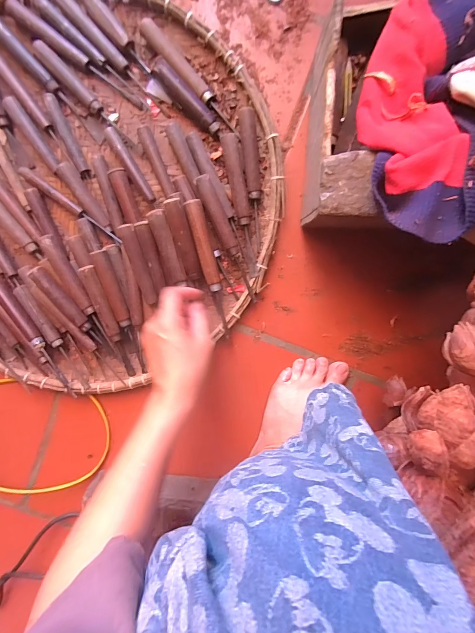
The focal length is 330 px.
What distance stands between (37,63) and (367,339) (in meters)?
0.568

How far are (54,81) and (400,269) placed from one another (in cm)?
51.3

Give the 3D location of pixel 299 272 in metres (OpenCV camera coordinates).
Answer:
(0.088, -0.063, 0.459)

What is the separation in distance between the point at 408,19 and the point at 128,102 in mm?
326

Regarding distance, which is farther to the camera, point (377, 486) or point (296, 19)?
point (296, 19)

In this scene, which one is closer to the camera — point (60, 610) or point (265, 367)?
point (60, 610)

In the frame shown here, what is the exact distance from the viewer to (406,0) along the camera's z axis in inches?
11.66

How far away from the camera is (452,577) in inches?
4.72

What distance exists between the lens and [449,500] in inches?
11.33

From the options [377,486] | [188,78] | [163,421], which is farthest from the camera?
[188,78]

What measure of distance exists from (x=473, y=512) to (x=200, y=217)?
390 millimetres

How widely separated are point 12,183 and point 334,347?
50.1cm

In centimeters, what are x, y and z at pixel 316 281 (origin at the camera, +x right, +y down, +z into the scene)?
(11.2, -5.0, 45.9)

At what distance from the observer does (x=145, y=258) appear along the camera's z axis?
0.430 meters

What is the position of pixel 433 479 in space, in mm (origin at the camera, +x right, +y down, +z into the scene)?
(144, 119, 238)

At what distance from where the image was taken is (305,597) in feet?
0.356

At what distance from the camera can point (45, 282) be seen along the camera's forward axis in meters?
0.427

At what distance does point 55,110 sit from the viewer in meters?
0.417

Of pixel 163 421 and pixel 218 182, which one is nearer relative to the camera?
pixel 163 421

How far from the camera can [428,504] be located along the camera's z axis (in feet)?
0.768

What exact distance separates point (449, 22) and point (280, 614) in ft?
1.484

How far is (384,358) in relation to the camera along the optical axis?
46.8 centimetres

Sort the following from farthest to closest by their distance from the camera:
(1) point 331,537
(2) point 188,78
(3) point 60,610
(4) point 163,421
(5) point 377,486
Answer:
(2) point 188,78 > (4) point 163,421 > (3) point 60,610 > (5) point 377,486 > (1) point 331,537
